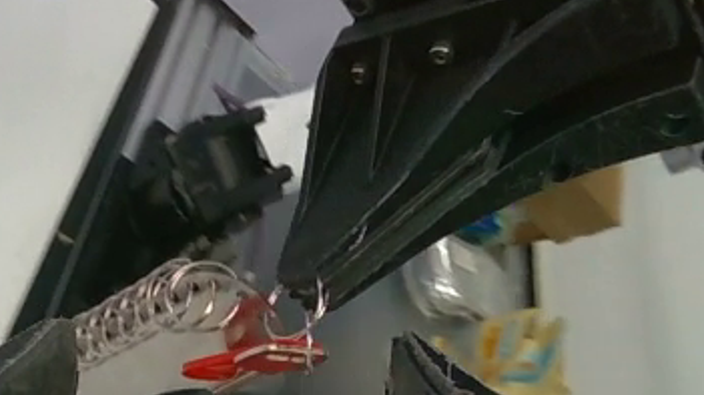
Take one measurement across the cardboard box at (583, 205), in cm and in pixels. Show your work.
Real size ≈ 13.6 cm
Endpoints: (522, 222), (623, 195)
Size in pixels = √((623 − 522)² + (222 − 195)²) = 105 px
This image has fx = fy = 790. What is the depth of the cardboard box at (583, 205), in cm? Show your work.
Depth = focal length × real size ÷ size in pixels = 790 × 13.6 ÷ 105 = 102.3 cm
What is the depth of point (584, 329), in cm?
284.1
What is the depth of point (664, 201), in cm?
297.6
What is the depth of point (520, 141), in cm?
21.9
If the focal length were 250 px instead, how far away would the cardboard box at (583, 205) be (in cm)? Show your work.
Depth = focal length × real size ÷ size in pixels = 250 × 13.6 ÷ 105 = 32.4 cm
